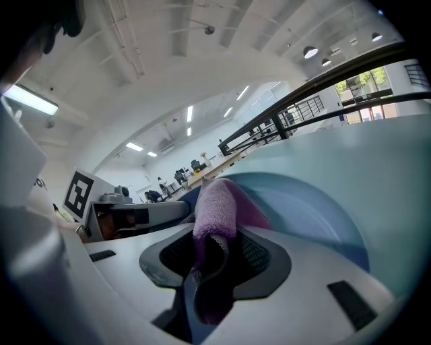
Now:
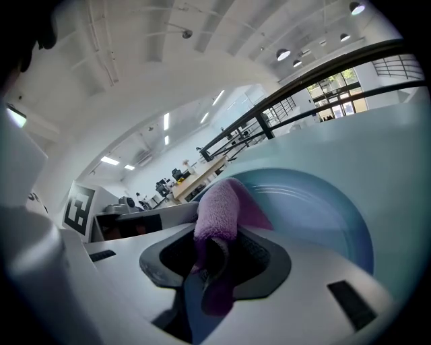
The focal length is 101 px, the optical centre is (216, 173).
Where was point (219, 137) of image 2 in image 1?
[239, 132]
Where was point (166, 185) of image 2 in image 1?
[184, 174]
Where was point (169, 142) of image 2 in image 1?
[191, 133]
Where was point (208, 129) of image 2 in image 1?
[231, 123]
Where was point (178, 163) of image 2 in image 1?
[197, 154]
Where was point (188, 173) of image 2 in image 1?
[205, 165]
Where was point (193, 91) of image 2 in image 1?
[216, 86]
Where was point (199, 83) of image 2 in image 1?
[223, 78]
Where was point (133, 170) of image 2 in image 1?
[155, 157]
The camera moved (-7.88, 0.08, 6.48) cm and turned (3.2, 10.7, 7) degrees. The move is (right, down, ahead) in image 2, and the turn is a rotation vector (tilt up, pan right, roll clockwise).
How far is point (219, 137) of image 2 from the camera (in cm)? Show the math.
Same point in image 1: (239, 132)
Lens distortion: small
Corrected for the turn = (239, 132) rotated by (-3.2, -10.7, -7) degrees = (215, 138)
Parallax in x = 215 - 219 = -4 px, too small to triangulate
Depth by eye ≈ 136.3 cm
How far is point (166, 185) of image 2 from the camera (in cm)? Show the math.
Same point in image 1: (184, 174)
Lens distortion: small
Corrected for the turn = (184, 174) rotated by (-3.2, -10.7, -7) degrees = (162, 185)
Parallax in x = 162 - 166 = -4 px, too small to triangulate
Depth by eye ≈ 498.3 cm
